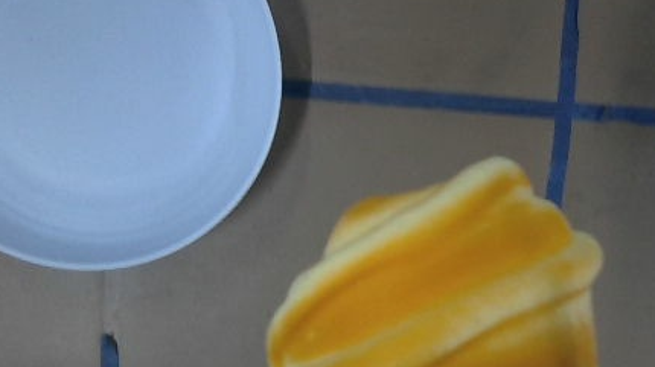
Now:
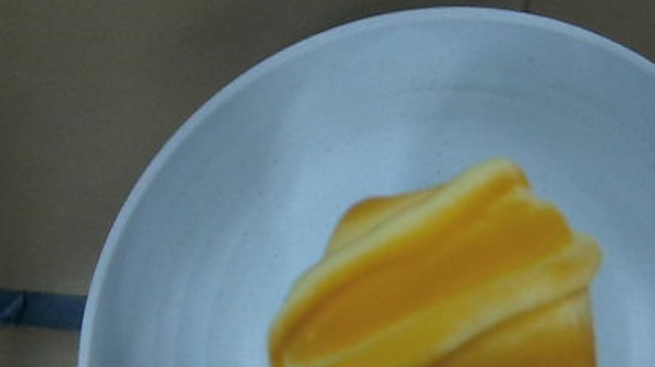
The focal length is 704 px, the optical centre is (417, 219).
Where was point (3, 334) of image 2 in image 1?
out of view
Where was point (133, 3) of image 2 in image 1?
out of view
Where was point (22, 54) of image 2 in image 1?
out of view
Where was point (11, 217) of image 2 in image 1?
out of view
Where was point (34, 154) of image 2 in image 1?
out of view
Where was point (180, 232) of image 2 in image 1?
out of view
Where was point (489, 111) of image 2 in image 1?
out of view
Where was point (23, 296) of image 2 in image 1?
out of view
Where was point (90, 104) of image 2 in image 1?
out of view
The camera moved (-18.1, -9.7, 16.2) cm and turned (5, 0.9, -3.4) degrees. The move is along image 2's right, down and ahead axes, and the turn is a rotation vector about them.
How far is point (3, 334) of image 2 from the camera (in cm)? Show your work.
Same point in image 1: out of view, so can't triangulate
Estimated depth ≈ 20.6 cm
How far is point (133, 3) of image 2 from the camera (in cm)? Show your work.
Same point in image 1: out of view, so can't triangulate
Estimated depth ≈ 20.2 cm
